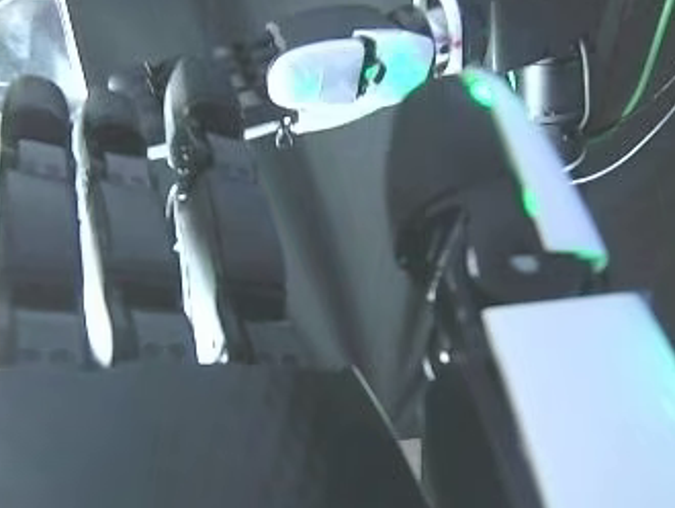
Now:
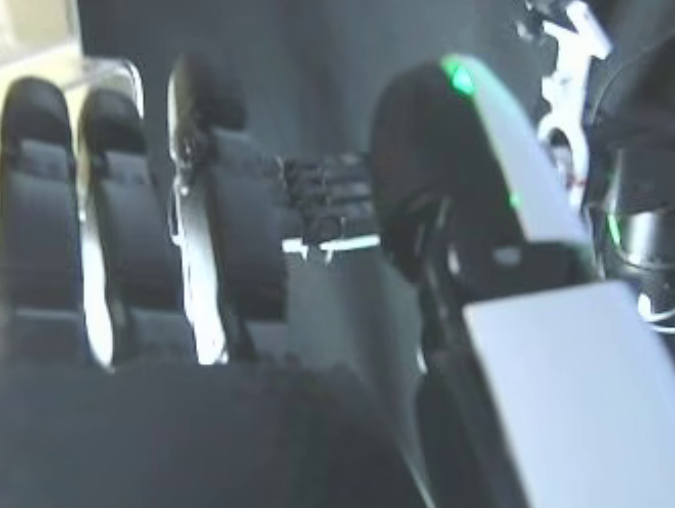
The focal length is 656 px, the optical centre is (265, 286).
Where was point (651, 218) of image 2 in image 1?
[540, 70]
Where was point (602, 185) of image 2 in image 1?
[480, 42]
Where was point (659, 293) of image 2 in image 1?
[556, 144]
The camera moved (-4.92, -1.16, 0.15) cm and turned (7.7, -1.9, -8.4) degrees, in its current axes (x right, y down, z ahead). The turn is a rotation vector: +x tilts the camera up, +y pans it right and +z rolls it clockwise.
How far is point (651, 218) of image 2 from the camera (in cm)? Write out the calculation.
Match in image 1: (540, 70)
Lens distortion: too large to triangulate
Depth by eye ≈ 41.4 cm
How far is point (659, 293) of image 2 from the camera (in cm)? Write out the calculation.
Match in image 1: (556, 144)
Lens distortion: too large to triangulate
Depth by eye ≈ 44.3 cm
